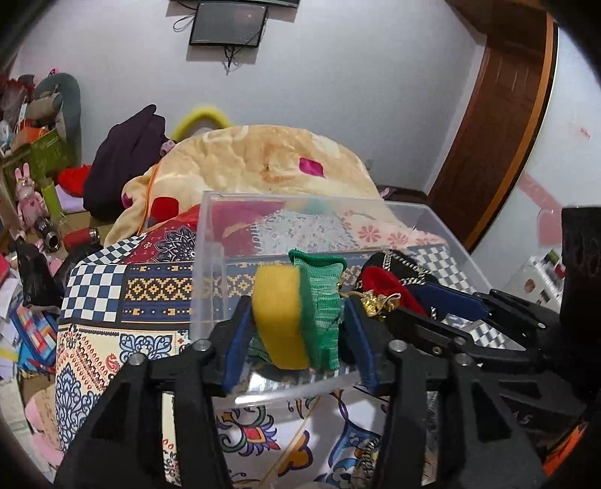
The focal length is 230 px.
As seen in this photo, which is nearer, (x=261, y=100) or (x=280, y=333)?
(x=280, y=333)

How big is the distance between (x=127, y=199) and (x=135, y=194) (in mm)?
26

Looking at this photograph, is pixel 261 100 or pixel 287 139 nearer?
pixel 287 139

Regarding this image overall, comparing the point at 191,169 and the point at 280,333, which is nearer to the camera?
the point at 280,333

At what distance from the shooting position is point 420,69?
1.254m

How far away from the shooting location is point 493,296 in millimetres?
136

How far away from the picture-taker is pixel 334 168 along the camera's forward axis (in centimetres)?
74.1

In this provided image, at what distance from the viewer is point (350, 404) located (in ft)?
0.484

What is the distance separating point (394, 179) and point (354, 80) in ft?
3.431

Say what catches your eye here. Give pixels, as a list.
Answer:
- bin (210,263)

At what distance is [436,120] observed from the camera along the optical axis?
5.391 ft

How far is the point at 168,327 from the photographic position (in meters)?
0.164

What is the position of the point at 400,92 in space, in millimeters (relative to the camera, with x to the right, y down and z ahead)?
(767, -1160, 1389)

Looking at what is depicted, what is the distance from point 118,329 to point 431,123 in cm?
234.2

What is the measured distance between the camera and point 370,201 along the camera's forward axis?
0.233 m

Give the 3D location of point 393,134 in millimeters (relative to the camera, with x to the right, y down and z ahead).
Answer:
(764, -898, 1658)

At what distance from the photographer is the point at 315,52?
1070mm

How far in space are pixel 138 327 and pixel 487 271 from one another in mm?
1561
